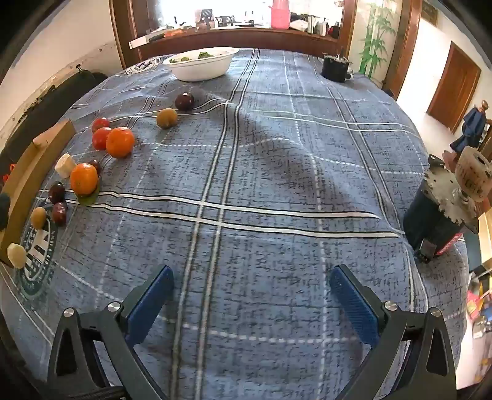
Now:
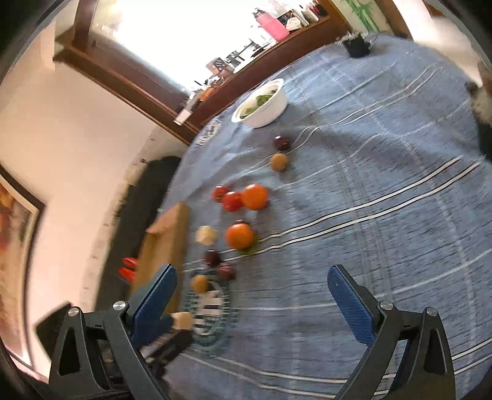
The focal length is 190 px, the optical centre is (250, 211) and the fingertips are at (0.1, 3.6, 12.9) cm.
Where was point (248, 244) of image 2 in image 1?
[86, 191]
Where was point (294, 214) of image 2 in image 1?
[142, 178]
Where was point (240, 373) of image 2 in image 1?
[50, 340]
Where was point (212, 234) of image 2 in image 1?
[69, 165]
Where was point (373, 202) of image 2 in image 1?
[232, 208]
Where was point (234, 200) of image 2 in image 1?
[104, 137]
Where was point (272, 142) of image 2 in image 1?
[177, 97]
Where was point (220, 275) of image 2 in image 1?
[52, 215]
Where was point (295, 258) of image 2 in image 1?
[117, 231]
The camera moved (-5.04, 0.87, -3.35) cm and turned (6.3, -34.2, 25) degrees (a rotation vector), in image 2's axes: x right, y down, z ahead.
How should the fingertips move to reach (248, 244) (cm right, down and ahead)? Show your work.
In image 1: (86, 191)
Lens distortion: too large to triangulate
Estimated depth ≈ 24.4 cm
Right of the camera ≈ -0.4 cm
Down from the camera ≈ 4.3 cm
Offset = (right, down, depth) - fingertips = (-0.4, 4.3, 24.4) - (0.1, 3.6, 12.9) = (-0.5, 0.7, 11.5) cm
Is that point where the fingertips would close? no
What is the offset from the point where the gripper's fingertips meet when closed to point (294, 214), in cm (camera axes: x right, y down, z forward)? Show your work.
In image 1: (142, 178)
Lens distortion: too large to triangulate
Estimated depth ≈ 22.5 cm
Right of the camera = (x - centre x) * depth / focal length = (294 - 250) * 22.5 / 190 = 5.2 cm
Down from the camera = (y - centre y) * depth / focal length = (214 - 211) * 22.5 / 190 = 0.4 cm
Offset = (right, down, depth) - fingertips = (5.2, 0.4, 22.5) - (0.1, 3.6, 12.9) = (5.1, -3.2, 9.6) cm
Is that point where the fingertips would close? no
